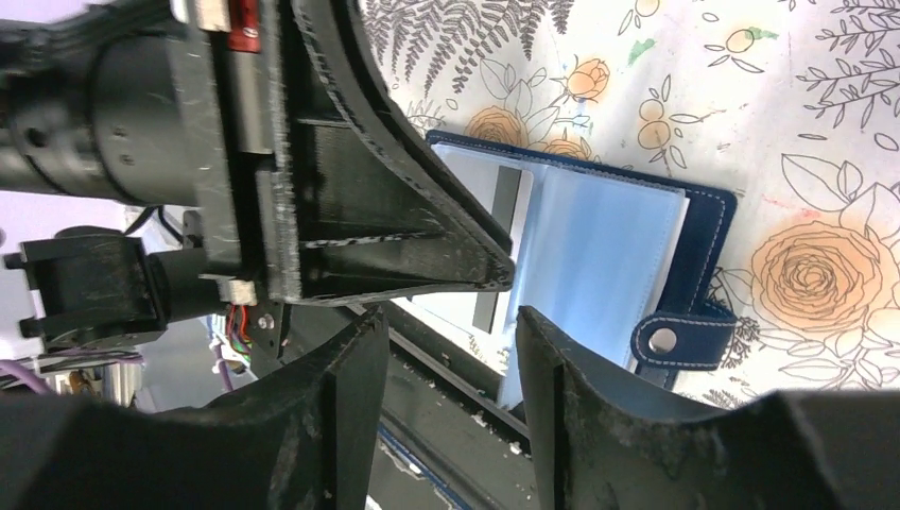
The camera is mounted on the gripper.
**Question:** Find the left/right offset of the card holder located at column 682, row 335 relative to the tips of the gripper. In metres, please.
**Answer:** right 0.082

